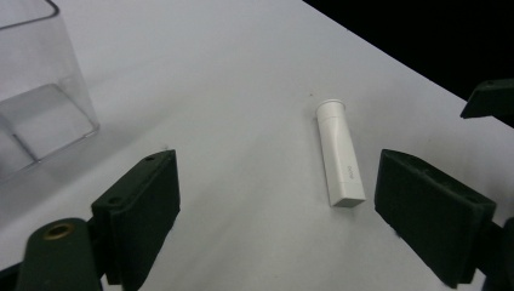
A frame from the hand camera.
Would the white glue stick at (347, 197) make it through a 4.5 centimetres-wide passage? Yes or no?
Yes

